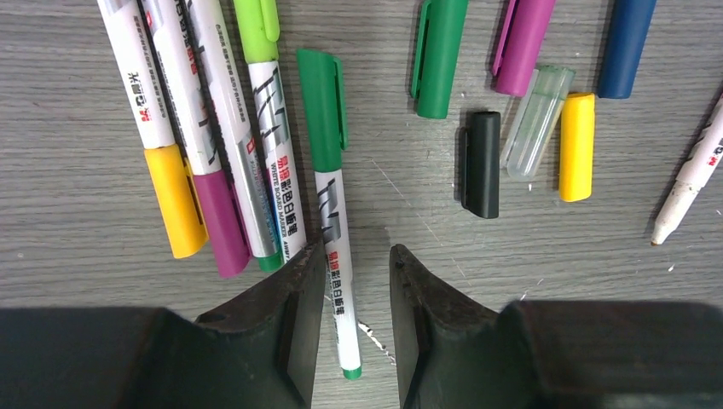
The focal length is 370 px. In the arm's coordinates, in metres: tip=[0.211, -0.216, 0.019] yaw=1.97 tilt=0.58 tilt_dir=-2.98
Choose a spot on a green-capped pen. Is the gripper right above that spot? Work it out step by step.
Green-capped pen: pixel (334, 221)
Going straight down, the gripper lands at: (354, 249)
Error right in the picture ≈ -0.009 m
Error up in the picture ≈ 0.015 m
Picture right, in the arm's axes = (cos(yaw), sin(yaw)) = (cos(1.97), sin(1.97)) = (-0.389, 0.921)
Picture up, in the arm's axes = (-sin(yaw), cos(yaw)) = (-0.921, -0.389)
Move = error right * picture right + error up * picture up = -0.009 * (-0.389, 0.921) + 0.015 * (-0.921, -0.389) = (-0.010, -0.014) m
Goal = tip + move = (0.211, -0.216) + (-0.010, -0.014) = (0.201, -0.230) m
Distance to move = sqrt((-0.010)^2 + (-0.014)^2) = 0.017 m
Lined up (within 0.02 m)? 0.017 < 0.02, so yes
